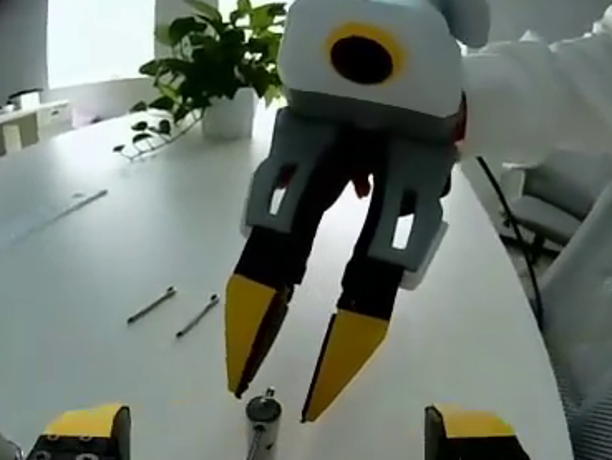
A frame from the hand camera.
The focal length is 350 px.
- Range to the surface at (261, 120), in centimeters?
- 112.3 centimetres.
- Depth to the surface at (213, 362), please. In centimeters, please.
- 21.2 centimetres.
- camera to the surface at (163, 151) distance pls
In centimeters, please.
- 68.3 centimetres.
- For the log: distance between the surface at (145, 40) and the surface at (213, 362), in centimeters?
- 322.4 centimetres.
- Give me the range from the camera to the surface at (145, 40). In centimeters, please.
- 254.5 centimetres.
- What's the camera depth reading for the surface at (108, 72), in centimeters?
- 275.9 centimetres.
